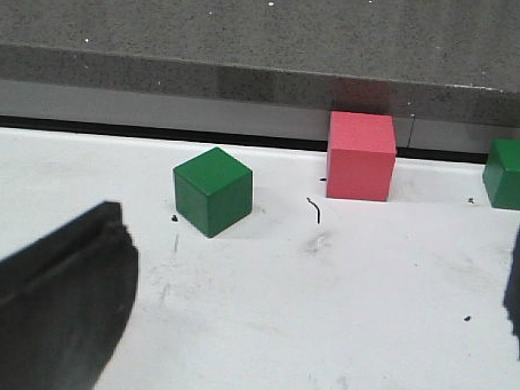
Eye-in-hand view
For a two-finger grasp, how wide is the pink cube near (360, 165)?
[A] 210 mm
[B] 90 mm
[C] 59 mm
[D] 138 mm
C
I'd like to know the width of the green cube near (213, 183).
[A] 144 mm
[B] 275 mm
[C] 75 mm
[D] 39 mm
C
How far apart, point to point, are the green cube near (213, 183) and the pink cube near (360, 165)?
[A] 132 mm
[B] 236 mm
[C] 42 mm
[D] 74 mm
A
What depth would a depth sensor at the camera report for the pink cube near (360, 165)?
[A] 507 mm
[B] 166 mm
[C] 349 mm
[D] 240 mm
A
